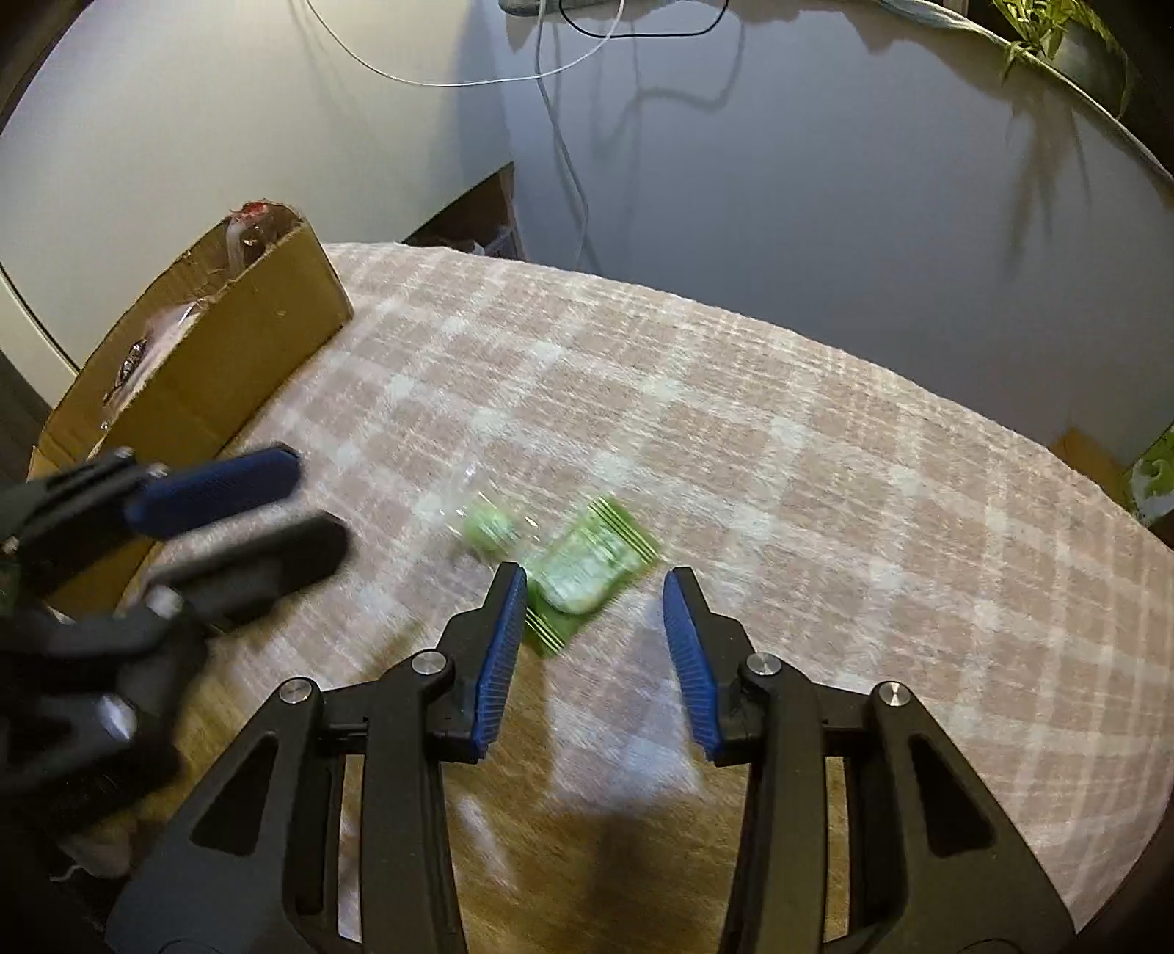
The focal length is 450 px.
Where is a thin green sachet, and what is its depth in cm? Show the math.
Pixel: (605, 551)
Edges: (549, 545), (604, 605)
Apparent size = √((604 - 549)² + (605 - 545)²) = 81 px
Actual size ≈ 2.4 cm
Depth = focal length × actual size / apparent size = 450 × 2.4 / 81 = 13.3 cm
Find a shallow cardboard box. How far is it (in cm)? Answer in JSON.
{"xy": [266, 319], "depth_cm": 16.6}
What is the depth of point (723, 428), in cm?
15.4
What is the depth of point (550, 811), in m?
0.098
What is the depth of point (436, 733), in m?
0.061
